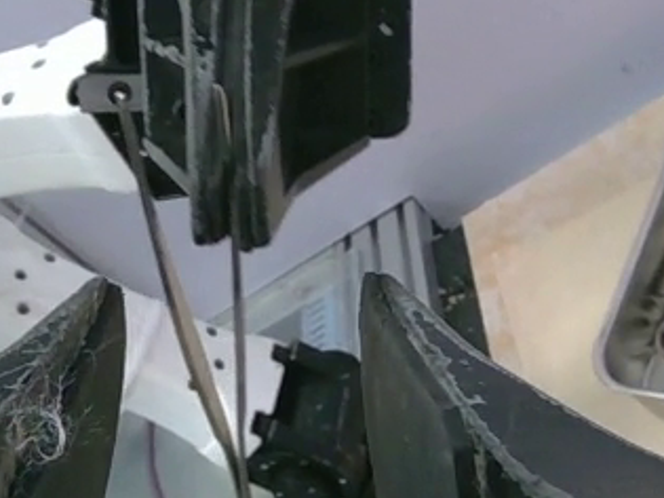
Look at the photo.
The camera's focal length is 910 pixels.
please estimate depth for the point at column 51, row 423 I'd say 3.5 inches.
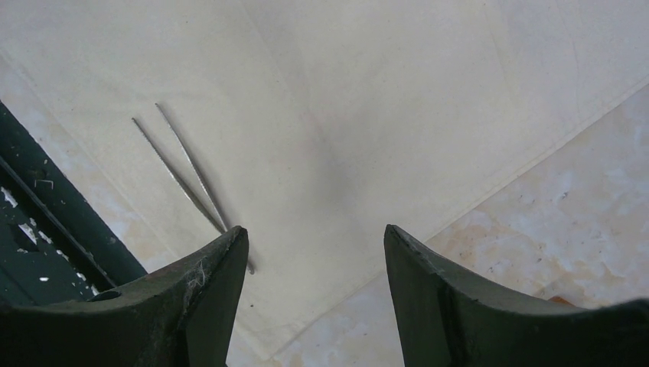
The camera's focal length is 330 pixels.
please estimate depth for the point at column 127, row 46 I'd say 8.8 inches.
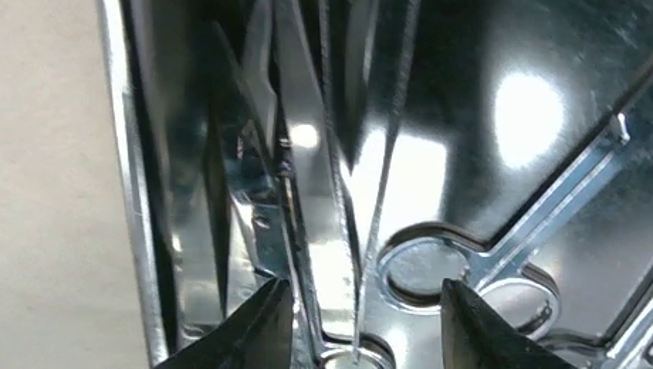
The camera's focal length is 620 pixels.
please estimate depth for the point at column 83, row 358 I'd say 7.7 inches.
